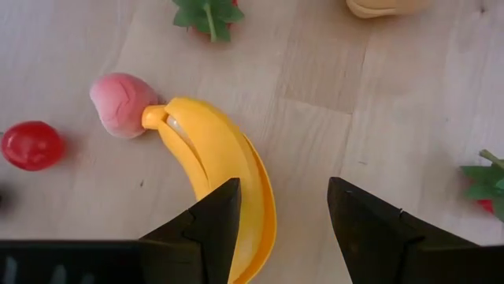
(1) A curtain drawn across the picture starting from the right side would cover which first, the glossy yellow banana or the smooth red ball?
(A) the smooth red ball
(B) the glossy yellow banana
Solution: B
(2) From the camera's view, would pushing the smooth red ball on its right side make it slide toward the glossy yellow banana?
(A) no
(B) yes
Solution: A
